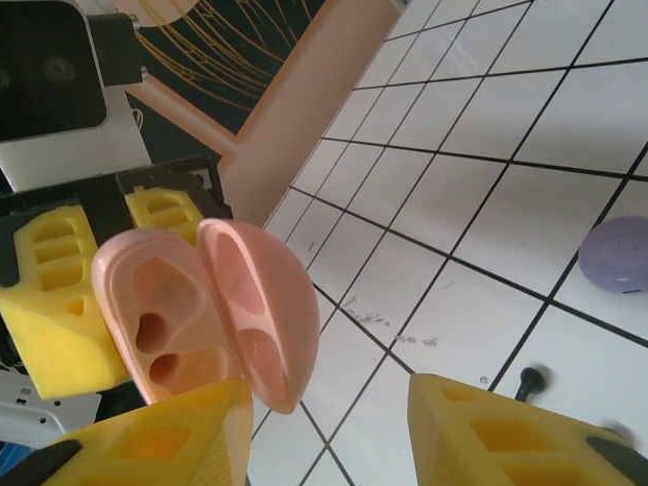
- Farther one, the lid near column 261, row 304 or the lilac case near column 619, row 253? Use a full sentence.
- Of the lid near column 261, row 304 and the lilac case near column 619, row 253, the one with the larger depth is the lilac case.
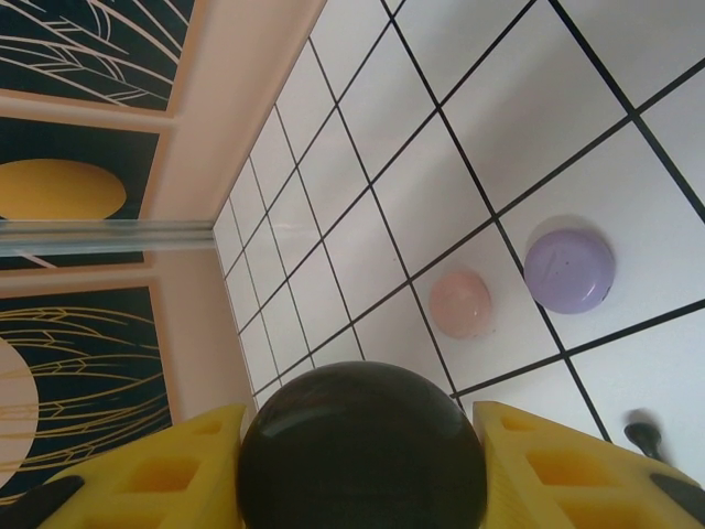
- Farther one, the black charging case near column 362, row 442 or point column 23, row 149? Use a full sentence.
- Of the black charging case near column 362, row 442 and point column 23, row 149, the one with the larger depth is point column 23, row 149.
